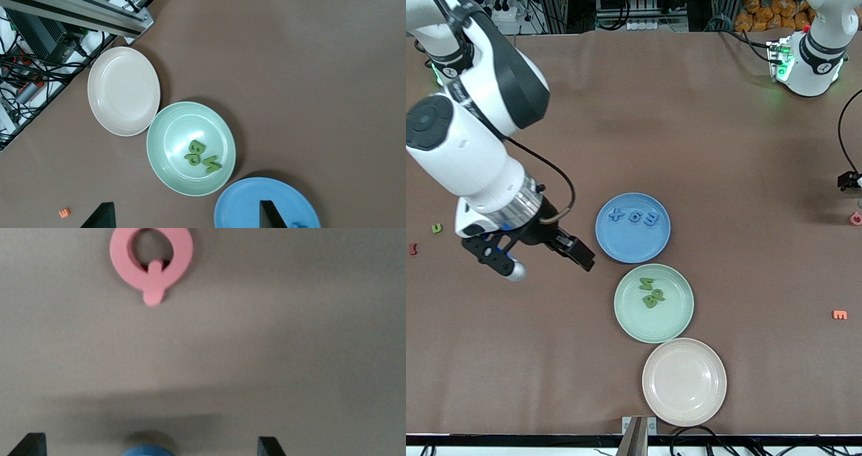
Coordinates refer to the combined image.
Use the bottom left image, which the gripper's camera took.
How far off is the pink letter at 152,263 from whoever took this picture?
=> 5.7 in
